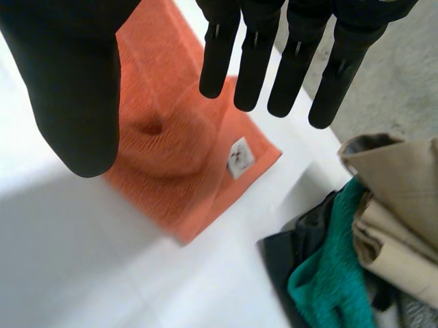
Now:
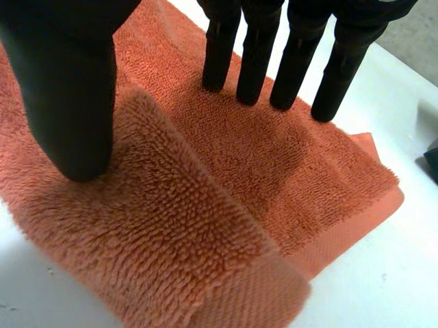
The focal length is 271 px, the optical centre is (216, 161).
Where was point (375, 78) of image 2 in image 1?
[273, 131]
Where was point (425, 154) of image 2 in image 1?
[266, 238]
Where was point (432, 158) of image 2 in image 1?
[269, 245]
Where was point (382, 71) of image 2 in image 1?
[288, 123]
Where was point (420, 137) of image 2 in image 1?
[283, 210]
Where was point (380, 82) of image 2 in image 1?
[277, 136]
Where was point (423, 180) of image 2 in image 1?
[252, 268]
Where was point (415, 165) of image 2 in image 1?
[254, 248]
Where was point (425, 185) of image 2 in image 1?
[250, 275]
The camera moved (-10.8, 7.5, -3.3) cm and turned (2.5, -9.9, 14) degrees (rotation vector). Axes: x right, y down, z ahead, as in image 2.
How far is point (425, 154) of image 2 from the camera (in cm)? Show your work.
In image 1: (266, 238)
Lens distortion: small
Corrected for the turn = (266, 238) rotated by (-2.5, 9.9, -14) degrees = (337, 234)
Disparity in x = 337 - 425 = -88 px
Pixels from centre = 337 - 216 = 121 px
Depth = (focal length * move right - pixels from centre * move ahead) / disparity = (271 * (-10.8) - 121 * (-3.3)) / (-88) = (-2926.8 - (-399.3)) / (-88) = -2527.5 / (-88) = 28.7 cm
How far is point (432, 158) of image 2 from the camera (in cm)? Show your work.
In image 1: (269, 245)
Lens distortion: small
Corrected for the turn = (269, 245) rotated by (-2.5, 9.9, -14) degrees = (343, 241)
Disparity in x = 343 - 432 = -89 px
Pixels from centre = 343 - 216 = 127 px
Depth = (focal length * move right - pixels from centre * move ahead) / disparity = (271 * (-10.8) - 127 * (-3.3)) / (-89) = (-2926.8 - (-419.1)) / (-89) = -2507.7 / (-89) = 28.2 cm
